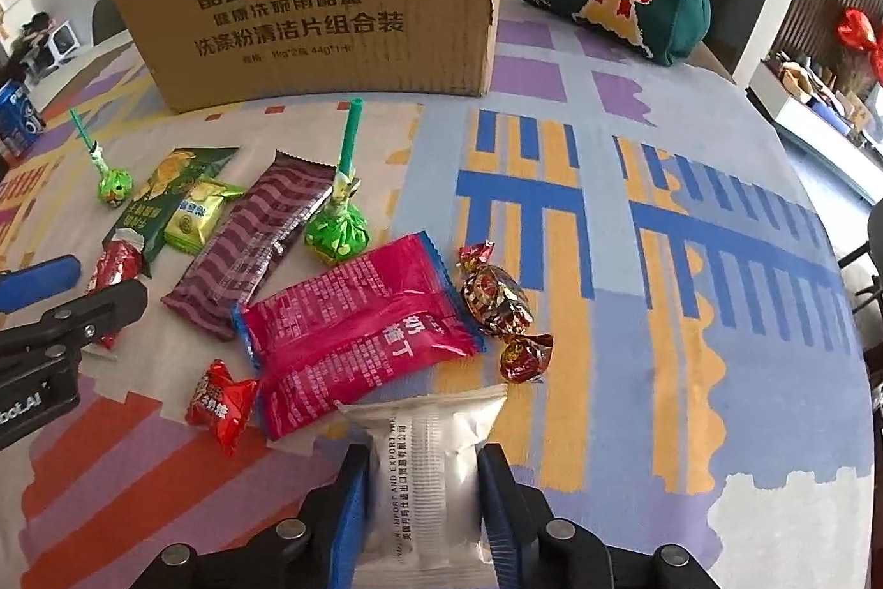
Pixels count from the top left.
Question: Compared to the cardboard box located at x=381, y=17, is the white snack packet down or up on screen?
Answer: down

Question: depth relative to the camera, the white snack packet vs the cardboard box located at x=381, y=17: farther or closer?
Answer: closer

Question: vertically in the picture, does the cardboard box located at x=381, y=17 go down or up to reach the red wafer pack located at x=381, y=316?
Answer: down

